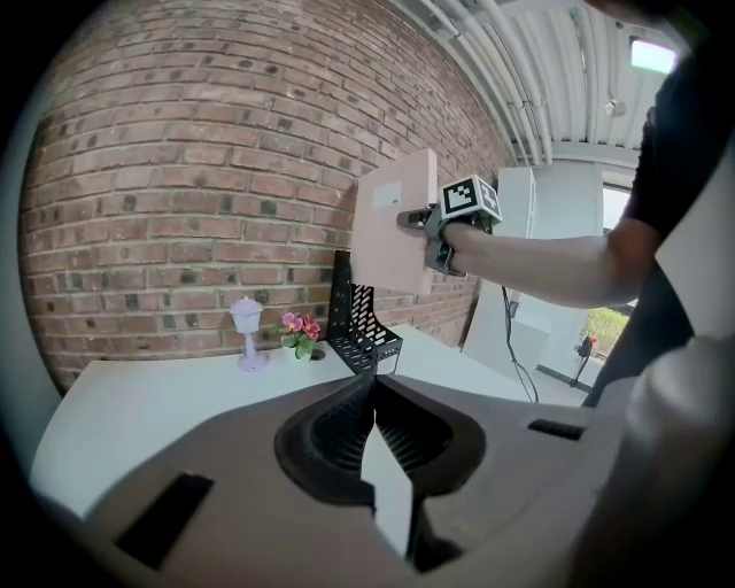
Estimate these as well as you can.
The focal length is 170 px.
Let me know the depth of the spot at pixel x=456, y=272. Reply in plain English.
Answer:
0.279 metres or so.
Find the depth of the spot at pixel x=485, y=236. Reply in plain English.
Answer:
0.227 metres.
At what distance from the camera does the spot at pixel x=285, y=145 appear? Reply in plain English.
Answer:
Depth: 0.342 metres.
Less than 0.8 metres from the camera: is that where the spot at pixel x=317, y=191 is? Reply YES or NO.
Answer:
YES
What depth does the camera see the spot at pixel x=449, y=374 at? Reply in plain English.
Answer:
Roughly 0.481 metres.
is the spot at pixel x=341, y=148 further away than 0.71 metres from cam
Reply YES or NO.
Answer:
NO
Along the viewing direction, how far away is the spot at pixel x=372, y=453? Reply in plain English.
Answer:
Approximately 0.246 metres.
